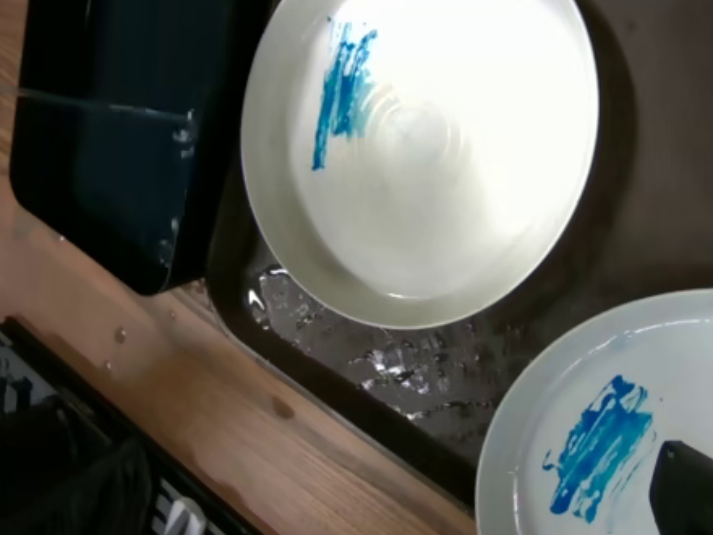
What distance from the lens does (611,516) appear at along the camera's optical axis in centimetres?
20.5

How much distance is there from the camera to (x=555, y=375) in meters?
0.21

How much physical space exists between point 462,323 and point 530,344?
0.03 m

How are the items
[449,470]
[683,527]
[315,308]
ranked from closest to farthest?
1. [683,527]
2. [449,470]
3. [315,308]

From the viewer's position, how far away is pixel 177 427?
39.2cm

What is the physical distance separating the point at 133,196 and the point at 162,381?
0.14 meters

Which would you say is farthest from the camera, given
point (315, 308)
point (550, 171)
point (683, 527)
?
point (315, 308)

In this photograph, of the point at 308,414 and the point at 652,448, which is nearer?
the point at 652,448

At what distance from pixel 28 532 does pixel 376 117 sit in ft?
0.77

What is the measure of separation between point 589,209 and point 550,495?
0.12 meters

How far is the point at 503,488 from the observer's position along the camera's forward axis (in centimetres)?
22.3

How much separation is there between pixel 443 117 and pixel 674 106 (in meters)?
0.10

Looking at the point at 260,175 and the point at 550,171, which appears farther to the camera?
the point at 260,175

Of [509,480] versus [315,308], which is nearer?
[509,480]

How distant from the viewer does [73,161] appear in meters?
0.42

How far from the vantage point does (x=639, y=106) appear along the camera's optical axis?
0.20 m

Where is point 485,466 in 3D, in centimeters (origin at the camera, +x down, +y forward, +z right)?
(8.5, 21.9, 5.5)

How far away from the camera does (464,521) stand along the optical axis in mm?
263

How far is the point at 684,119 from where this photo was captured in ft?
0.63

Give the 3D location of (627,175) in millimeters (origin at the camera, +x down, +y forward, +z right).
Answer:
(-38, 206, 111)

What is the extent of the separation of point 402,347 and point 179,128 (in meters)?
0.21

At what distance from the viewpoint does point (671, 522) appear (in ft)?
0.27

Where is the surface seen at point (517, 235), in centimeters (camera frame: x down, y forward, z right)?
(-1.4, 23.1, 7.3)
